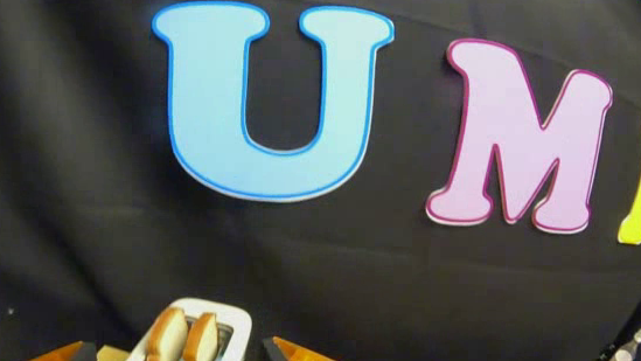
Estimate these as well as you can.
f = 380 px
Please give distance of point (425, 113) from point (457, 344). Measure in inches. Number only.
17.5
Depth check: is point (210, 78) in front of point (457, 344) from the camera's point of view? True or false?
True.
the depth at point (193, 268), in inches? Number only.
20.6
